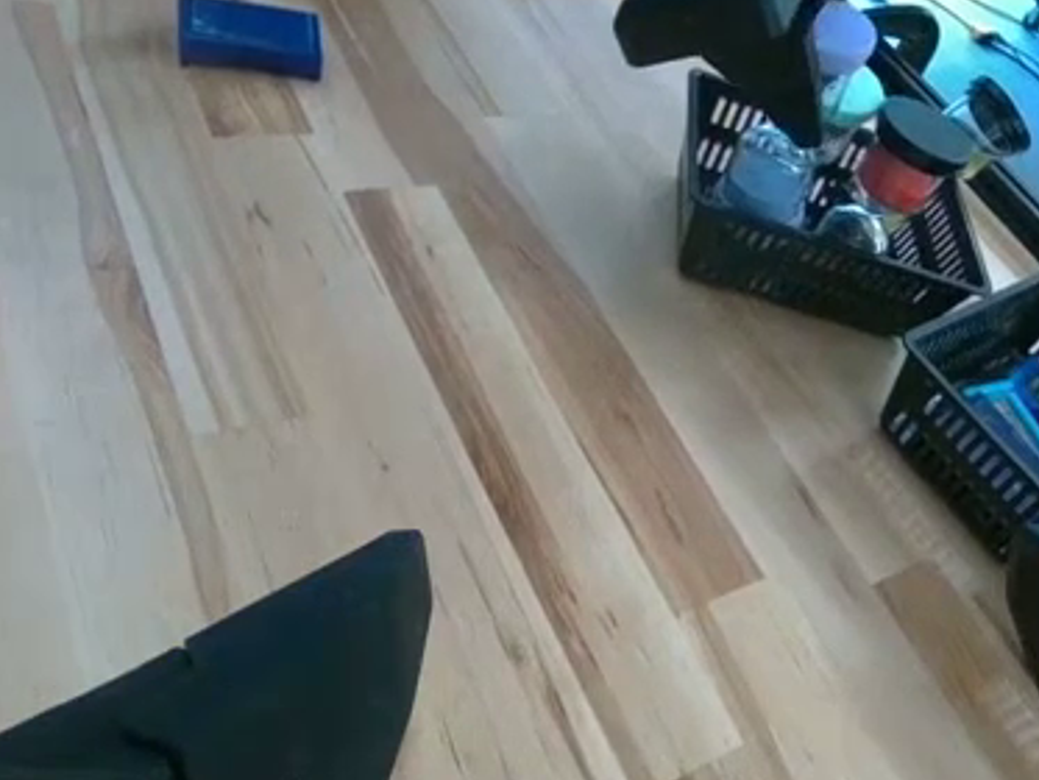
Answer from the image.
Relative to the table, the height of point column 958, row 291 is 0.05 m.
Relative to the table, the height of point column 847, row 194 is 0.06 m.
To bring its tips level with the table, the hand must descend 0.19 m.
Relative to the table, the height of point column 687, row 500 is 0.00 m.
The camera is 0.28 m above the table.
